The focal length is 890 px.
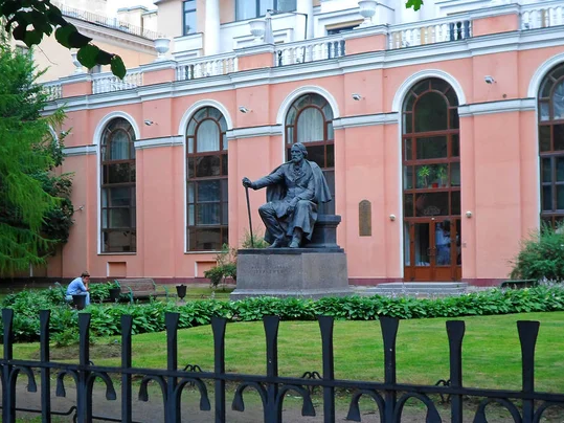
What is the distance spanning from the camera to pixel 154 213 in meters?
39.3

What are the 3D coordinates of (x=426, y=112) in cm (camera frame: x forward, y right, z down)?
(3310, 537, -368)

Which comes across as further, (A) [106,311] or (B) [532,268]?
(B) [532,268]

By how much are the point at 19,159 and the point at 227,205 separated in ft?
29.0

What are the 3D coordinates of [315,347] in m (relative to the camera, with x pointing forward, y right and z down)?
(12.46, 0.47, 1.89)

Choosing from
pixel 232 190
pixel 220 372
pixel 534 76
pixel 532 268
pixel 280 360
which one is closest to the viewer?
pixel 220 372

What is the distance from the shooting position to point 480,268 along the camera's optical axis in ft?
102

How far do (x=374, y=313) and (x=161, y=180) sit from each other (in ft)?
76.9

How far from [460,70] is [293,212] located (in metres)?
14.2

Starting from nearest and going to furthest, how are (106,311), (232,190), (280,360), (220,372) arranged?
(220,372), (280,360), (106,311), (232,190)

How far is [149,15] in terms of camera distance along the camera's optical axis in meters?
58.5

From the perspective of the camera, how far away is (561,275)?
25.0 metres

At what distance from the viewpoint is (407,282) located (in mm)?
32674

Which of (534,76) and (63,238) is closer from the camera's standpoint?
(534,76)

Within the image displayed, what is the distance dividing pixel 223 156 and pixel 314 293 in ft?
63.2

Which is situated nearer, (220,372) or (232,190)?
(220,372)

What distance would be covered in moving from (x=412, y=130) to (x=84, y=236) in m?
16.9

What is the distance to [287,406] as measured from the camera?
8422 mm

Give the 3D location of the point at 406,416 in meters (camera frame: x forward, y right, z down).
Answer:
(7.91, 1.11, 1.82)

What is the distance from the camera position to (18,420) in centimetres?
760

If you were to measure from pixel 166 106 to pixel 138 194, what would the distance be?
418 centimetres

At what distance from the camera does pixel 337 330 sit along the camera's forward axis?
587 inches

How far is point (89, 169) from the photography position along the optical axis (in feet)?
137
